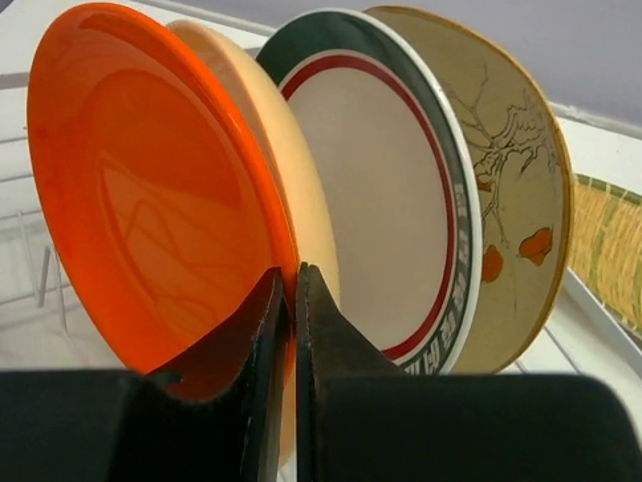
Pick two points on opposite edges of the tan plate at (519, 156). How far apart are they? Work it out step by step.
True size ≈ 14.4 cm
Edges: (452, 22), (530, 341)
Size in the image = √((530 − 452)² + (341 − 22)²) = 328 px
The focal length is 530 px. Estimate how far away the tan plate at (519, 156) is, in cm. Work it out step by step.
Depth = focal length × true size ÷ size in the image = 530 × 14.4 ÷ 328 = 23.3 cm
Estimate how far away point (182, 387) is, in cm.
6.9
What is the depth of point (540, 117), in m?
0.21
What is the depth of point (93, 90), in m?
0.19
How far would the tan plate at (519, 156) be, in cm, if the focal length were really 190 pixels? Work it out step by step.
Depth = focal length × true size ÷ size in the image = 190 × 14.4 ÷ 328 = 8.3 cm
